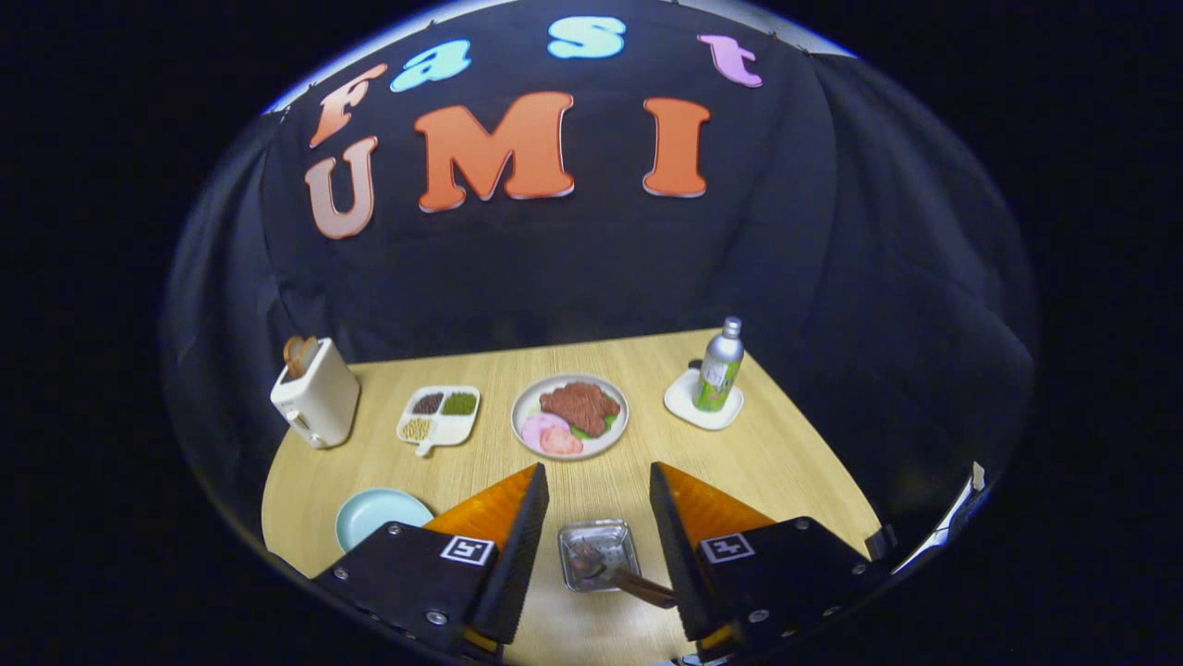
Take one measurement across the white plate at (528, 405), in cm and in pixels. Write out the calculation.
Physical size ≈ 21.2 cm
Edge pixels: (510, 417), (628, 417)
Size in the image = 628 - 510 = 118 px
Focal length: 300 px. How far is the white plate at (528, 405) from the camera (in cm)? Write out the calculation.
Depth = focal length * physical size / size in the image = 300 * 21.2 / 118 = 53.9 cm
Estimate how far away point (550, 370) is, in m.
0.685
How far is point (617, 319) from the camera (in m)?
0.788
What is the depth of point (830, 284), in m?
0.689
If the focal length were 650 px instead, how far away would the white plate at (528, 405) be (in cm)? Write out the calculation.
Depth = focal length * physical size / size in the image = 650 * 21.2 / 118 = 116.8 cm
